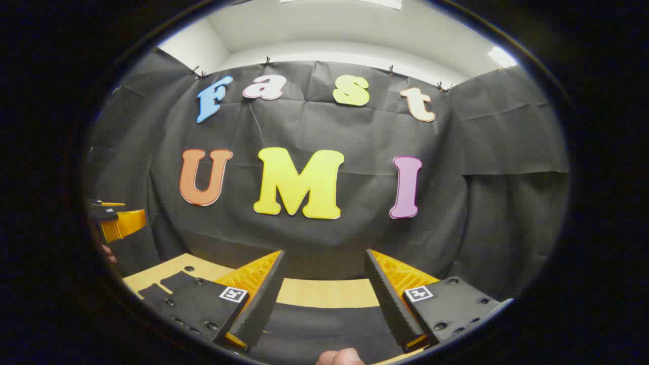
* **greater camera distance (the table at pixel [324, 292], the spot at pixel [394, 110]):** spot at pixel [394, 110]
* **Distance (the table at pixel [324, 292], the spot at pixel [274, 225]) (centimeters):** 36.7
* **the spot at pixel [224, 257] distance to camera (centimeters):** 58.3
